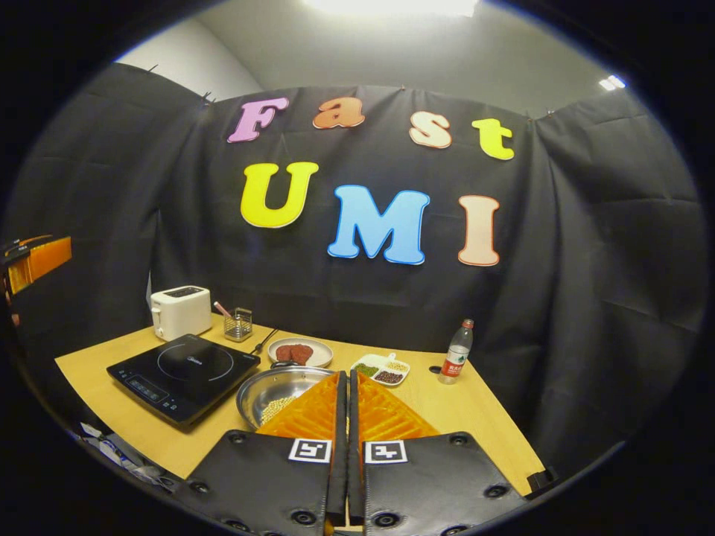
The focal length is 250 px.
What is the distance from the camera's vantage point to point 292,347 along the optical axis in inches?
27.60

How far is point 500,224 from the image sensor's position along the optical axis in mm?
822

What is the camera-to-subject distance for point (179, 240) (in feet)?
3.015

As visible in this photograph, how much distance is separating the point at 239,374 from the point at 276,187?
807 millimetres

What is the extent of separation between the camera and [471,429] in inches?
14.67

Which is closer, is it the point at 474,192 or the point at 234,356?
the point at 234,356

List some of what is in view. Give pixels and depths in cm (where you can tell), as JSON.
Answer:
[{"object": "white toaster", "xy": [179, 311], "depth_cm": 59.9}, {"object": "wooden table", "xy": [97, 388]}, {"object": "black induction cooktop", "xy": [183, 371], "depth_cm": 38.9}, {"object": "bottle", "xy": [456, 352], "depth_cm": 59.4}, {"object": "small wire holder", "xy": [237, 323]}, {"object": "divided dish", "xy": [383, 371], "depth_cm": 64.8}]

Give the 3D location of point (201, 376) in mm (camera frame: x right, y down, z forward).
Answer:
(-349, 273, 400)

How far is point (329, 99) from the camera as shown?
89.9cm

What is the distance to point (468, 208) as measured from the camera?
0.838 metres

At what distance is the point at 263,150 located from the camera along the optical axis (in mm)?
909

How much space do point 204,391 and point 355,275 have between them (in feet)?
2.179

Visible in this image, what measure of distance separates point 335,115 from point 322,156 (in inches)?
10.86

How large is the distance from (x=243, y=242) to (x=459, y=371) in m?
0.961

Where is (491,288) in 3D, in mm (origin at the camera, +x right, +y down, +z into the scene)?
(524, 88, 829)

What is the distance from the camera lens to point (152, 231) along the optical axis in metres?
0.871

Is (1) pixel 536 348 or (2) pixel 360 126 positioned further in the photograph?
(2) pixel 360 126

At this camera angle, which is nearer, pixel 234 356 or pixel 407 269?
pixel 234 356
